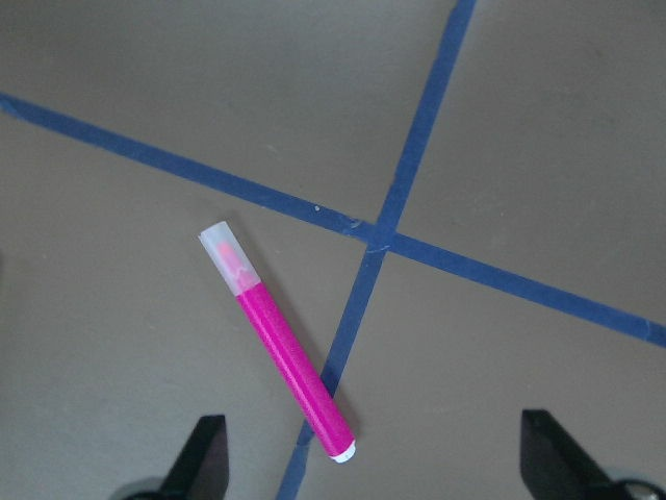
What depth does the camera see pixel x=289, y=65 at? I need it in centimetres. 23.7 centimetres
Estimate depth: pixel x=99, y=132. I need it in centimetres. 24.6 centimetres
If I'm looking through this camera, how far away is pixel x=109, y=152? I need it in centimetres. 24.7 centimetres
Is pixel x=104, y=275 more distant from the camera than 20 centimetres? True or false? true
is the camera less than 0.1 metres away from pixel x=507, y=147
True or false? false
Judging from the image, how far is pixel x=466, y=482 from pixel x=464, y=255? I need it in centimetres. 11.8 centimetres
